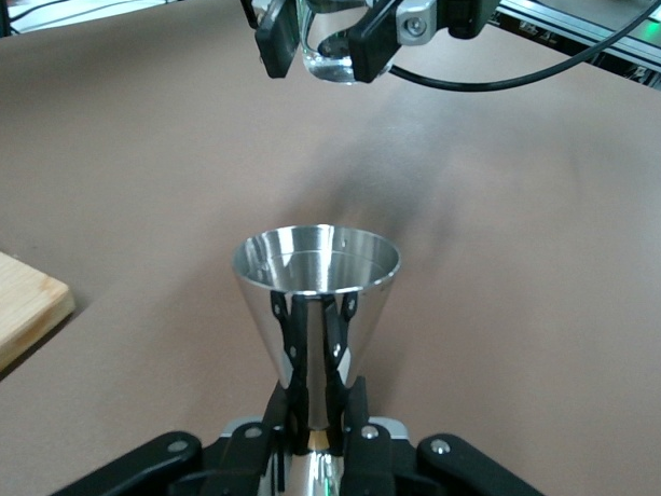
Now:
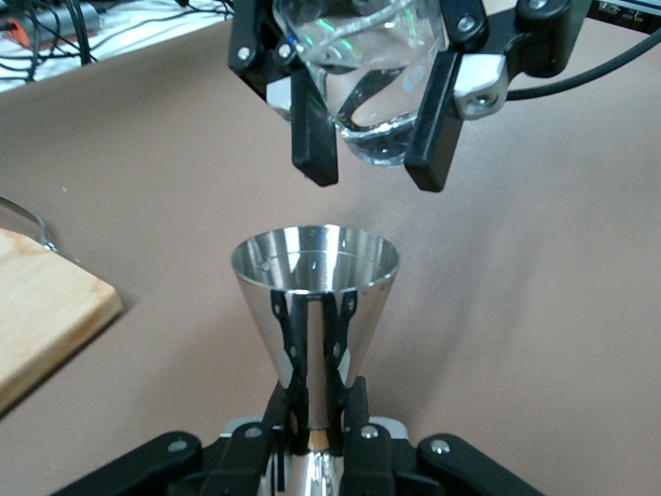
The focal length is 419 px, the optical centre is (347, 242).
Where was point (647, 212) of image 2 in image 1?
[574, 214]
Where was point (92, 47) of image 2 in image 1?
[12, 18]
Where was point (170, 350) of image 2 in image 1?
[133, 351]
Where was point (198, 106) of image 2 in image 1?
[144, 93]
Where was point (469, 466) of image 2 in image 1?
on the gripper
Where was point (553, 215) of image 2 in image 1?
[497, 215]
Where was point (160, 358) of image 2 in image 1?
[122, 359]
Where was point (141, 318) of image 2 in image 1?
[98, 318]
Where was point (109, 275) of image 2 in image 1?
[55, 271]
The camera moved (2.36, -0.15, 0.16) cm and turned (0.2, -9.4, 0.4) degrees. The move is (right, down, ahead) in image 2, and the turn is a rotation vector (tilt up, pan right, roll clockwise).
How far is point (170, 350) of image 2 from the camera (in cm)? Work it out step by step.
Same point in image 1: (133, 351)
Lens distortion: small
With the camera's turn undone = (133, 351) rotated by (-0.2, 9.4, -0.4) degrees = (214, 347)
Shift in x = 214 - 170 = 44 px
Pixels from centre = 214 - 347 = -133 px
Depth = (focal length × move right - pixels from centre × move ahead) / shift = (419 × 2.36 - (-133) × 0.16) / 44 = (988.84 - (-21.28)) / 44 = 1010.12 / 44 = 23.0 cm
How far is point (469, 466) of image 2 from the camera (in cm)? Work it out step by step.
Same point in image 1: it moves with the camera, so can't triangulate
Estimated depth ≈ 10.1 cm
